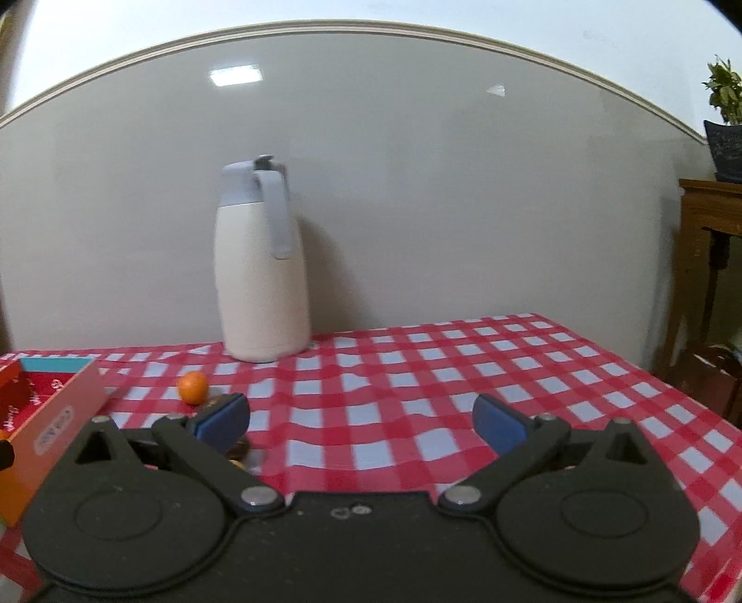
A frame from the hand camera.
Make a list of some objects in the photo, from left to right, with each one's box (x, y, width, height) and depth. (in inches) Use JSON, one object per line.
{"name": "orange fruit", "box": [177, 371, 32, 35], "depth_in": 13.0}
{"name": "white thermos jug", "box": [214, 155, 97, 207], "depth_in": 16.4}

